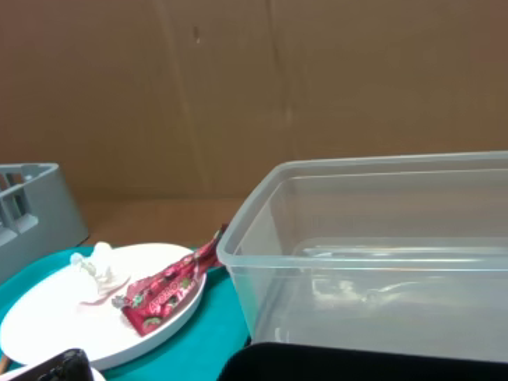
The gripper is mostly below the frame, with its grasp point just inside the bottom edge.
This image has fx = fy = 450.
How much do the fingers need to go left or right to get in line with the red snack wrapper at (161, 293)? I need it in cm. Left 13.3 cm.
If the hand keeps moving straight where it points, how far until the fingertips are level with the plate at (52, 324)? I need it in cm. 26.8 cm.
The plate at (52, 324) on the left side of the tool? Yes.
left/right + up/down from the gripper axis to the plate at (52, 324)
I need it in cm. Left 24.3 cm, down 20.4 cm.
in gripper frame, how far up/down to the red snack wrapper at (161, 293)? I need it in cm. Down 16.7 cm.
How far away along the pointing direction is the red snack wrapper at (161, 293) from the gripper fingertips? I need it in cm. 26.6 cm.
